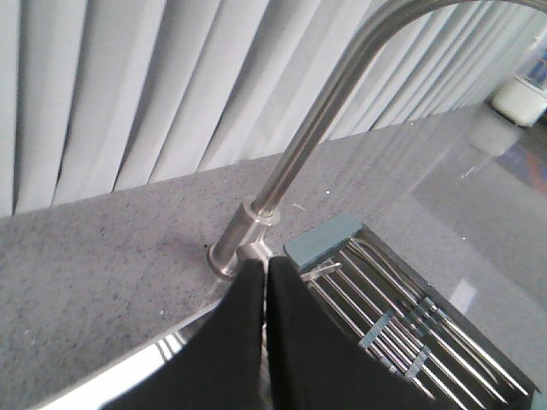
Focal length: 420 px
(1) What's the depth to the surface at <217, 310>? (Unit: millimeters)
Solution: ~89 mm
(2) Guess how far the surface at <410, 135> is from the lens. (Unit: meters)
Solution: ~1.124 m
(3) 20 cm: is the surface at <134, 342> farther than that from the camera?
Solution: yes
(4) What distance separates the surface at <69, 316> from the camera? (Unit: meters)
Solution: ~0.361 m
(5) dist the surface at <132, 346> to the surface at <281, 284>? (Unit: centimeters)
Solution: ~31.5 cm
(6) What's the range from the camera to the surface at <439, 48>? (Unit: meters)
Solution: ~0.935 m
